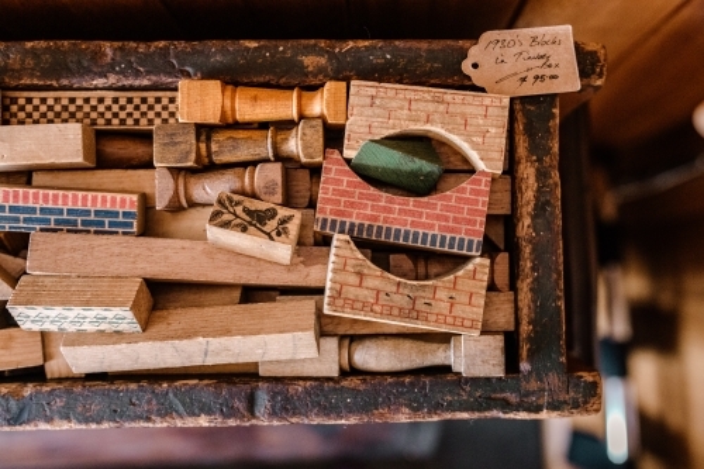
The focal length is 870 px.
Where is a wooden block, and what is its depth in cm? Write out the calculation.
Location: (168, 261)
Opposite edges: (30, 252), (325, 272)
Size in pixels = sqrt((325 - 30)^2 + (272 - 252)^2) = 296 px
Real size: about 12.6 cm
Distance from the camera = focal length * real size / size in pixels = 870 * 12.6 / 296 = 37.0 cm
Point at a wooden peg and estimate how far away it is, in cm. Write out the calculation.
Location: (237, 145)
Opposite edges: (154, 147), (323, 142)
Size in pixels = sqrt((323 - 154)^2 + (147 - 142)^2) = 169 px
Real size: about 7.2 cm
Distance from the camera = focal length * real size / size in pixels = 870 * 7.2 / 169 = 37.1 cm
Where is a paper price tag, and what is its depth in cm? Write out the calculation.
Location: (524, 61)
Opposite edges: (462, 64), (576, 61)
Size in pixels = sqrt((576 - 462)^2 + (64 - 61)^2) = 114 px
Real size: about 4.9 cm
Distance from the camera = focal length * real size / size in pixels = 870 * 4.9 / 114 = 37.4 cm
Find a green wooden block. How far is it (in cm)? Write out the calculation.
Location: (400, 164)
Opposite edges: (356, 155), (441, 171)
Size in pixels = sqrt((441 - 356)^2 + (171 - 155)^2) = 86 px
Real size: about 3.7 cm
Distance from the camera = focal length * real size / size in pixels = 870 * 3.7 / 86 = 37.4 cm
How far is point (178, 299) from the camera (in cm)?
38.4
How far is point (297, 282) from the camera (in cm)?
37.5
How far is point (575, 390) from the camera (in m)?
0.38
